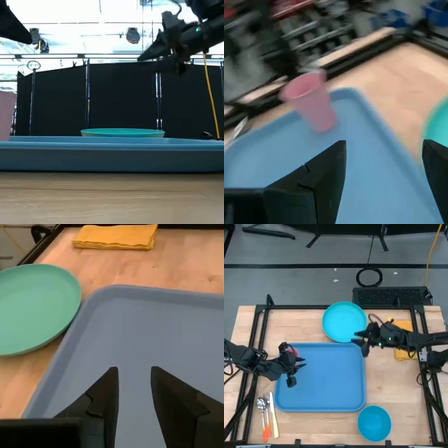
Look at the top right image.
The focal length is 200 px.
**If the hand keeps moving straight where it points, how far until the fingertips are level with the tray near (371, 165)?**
around 0.181 meters

